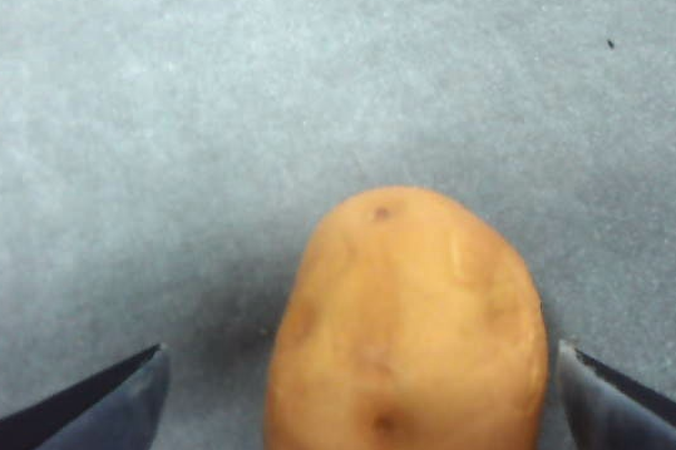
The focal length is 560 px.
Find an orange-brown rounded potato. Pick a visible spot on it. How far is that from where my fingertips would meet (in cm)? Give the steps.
Where the fingertips would meet: at (373, 358), depth ~ 13.4 cm
Orange-brown rounded potato: at (409, 367), depth ~ 10.6 cm
Ahead = object depth - fingertip depth = 10.6 - 13.4 = -2.8 cm
Right of the fingertips ~ 0.7 cm
Down from the fingertips ~ -0.4 cm
Straight-line distance = sqrt(ahead**2 + right**2 + down**2) = sqrt((-2.8)**2 + 0.7**2 + (-0.4)**2) = 2.9 cm
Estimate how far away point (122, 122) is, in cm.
20.0
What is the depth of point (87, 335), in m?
0.17
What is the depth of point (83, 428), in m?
0.09
